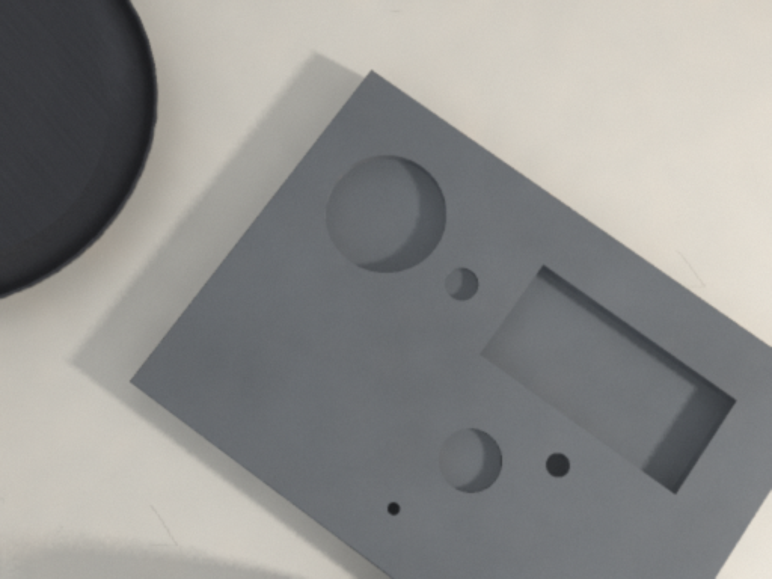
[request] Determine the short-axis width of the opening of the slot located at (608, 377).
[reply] 4.3 centimeters.
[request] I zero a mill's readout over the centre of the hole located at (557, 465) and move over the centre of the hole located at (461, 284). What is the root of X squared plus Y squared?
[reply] 7.7 centimeters.
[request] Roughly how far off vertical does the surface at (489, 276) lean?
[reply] 90 deg.
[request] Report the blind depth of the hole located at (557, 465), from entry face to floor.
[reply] 0.9 centimeters.
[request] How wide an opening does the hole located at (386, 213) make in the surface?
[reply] 4.7 centimeters.
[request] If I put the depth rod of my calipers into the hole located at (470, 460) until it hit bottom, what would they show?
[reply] 0.3 centimeters.
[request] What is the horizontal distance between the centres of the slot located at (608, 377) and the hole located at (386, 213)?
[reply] 10.5 centimeters.
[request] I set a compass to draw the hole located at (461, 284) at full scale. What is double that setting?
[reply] 1.3 centimeters.
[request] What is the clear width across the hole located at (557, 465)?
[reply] 0.9 centimeters.
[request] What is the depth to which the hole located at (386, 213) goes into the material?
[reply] 0.5 centimeters.
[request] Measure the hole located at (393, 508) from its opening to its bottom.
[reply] 1.0 centimeters.
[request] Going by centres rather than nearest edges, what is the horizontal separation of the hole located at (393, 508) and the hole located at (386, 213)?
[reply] 11.2 centimeters.
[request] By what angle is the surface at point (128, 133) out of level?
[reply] 28 deg.
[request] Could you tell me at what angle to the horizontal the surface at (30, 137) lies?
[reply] 0 deg.
